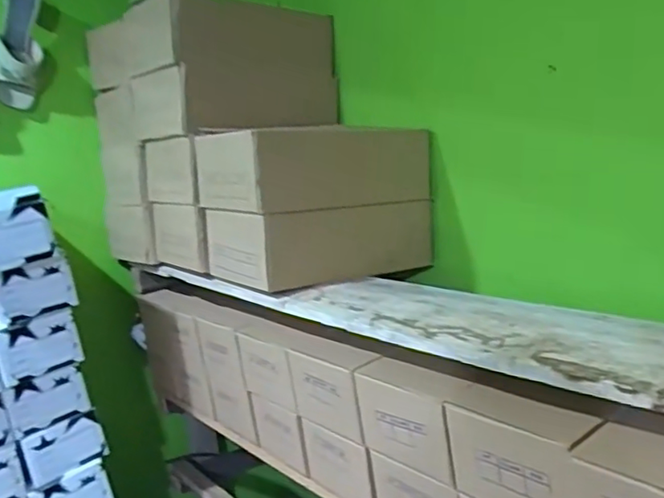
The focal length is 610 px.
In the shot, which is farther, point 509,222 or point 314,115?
point 314,115

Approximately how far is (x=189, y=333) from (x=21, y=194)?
1.205 feet

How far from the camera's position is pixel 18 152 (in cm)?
117.2

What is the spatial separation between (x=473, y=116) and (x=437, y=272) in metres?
0.274

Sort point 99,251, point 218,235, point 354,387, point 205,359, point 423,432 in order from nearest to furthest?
point 423,432, point 354,387, point 218,235, point 205,359, point 99,251

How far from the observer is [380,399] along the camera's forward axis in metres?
0.701

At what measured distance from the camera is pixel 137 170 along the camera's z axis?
45.29 inches

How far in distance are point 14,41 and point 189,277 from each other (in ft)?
1.761

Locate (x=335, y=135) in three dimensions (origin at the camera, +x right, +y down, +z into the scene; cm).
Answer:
(0.5, -16.9, 91.3)

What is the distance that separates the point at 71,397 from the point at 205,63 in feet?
1.969

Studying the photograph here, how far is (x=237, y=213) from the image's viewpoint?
90.1 centimetres

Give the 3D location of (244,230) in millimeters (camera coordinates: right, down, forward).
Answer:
(-126, -26, 882)

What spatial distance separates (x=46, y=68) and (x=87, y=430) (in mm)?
689

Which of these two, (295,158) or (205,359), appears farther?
(205,359)

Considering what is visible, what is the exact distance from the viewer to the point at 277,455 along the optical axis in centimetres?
93.0

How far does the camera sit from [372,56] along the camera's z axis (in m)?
1.075

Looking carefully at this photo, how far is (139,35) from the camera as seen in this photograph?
1040mm

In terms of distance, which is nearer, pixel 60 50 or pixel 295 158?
pixel 295 158

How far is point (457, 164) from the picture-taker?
3.213 ft

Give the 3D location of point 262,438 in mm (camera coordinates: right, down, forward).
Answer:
(-109, 296, 961)

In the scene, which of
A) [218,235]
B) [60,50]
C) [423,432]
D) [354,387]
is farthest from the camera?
[60,50]

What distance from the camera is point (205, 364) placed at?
108.2 centimetres

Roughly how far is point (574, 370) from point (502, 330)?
0.114 m
